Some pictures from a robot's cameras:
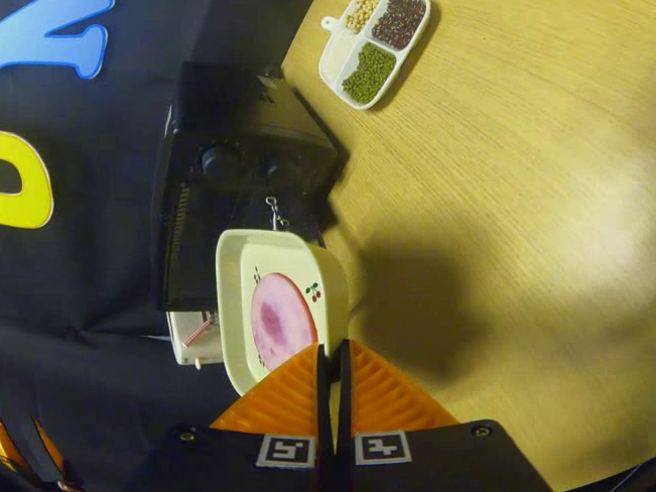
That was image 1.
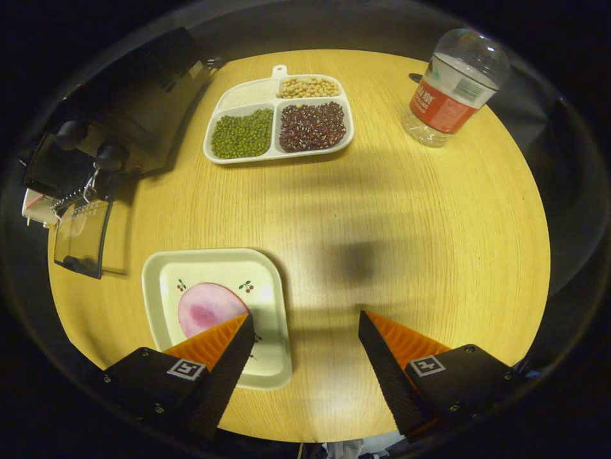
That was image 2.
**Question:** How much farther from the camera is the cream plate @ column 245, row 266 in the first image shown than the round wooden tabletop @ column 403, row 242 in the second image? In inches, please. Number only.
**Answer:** 3.1

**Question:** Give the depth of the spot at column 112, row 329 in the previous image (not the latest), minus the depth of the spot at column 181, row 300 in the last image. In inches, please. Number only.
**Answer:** 23.5

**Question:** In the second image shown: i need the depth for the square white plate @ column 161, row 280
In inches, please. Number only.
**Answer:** 6.6

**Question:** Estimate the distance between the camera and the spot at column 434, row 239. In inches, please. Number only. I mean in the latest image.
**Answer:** 6.0

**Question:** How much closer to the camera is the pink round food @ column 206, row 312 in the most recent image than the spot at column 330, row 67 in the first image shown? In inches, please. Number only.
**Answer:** 7.4

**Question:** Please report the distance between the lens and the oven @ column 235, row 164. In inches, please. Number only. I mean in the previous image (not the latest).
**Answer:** 11.1

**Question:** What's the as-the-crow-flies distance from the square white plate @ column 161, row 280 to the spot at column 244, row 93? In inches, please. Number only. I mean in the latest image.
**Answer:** 10.4

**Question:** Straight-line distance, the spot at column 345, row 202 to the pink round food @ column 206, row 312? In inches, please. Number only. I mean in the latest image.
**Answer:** 6.4

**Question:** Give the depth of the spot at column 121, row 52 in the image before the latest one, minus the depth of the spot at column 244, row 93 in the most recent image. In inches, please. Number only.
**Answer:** 6.5

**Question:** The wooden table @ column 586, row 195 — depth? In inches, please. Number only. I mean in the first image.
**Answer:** 5.5

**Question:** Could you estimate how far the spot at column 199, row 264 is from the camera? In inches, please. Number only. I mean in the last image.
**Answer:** 6.6

